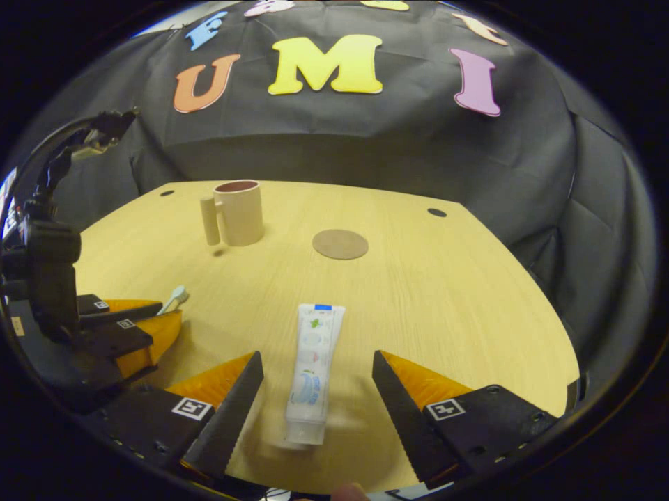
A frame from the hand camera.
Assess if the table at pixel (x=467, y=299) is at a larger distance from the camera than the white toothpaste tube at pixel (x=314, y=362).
Yep
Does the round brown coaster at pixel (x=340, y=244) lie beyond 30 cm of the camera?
Yep
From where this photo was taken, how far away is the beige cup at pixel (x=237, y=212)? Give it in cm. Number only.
32.2
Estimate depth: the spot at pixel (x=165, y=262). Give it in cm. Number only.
30.3
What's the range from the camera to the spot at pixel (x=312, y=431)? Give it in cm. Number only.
11.3
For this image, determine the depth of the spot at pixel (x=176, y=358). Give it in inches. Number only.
6.5
